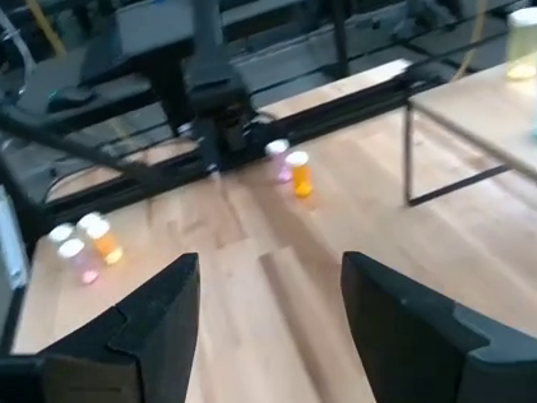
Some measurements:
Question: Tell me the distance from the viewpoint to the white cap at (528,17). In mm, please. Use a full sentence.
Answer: Measured from the camera, the white cap at (528,17) is 376mm away.

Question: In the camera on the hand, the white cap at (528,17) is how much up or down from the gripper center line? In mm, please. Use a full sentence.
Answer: In tool coordinates, the vertical delta from the gripper's pointing axis to the white cap at (528,17) is 79mm up.

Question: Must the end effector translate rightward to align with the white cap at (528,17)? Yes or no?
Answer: Yes

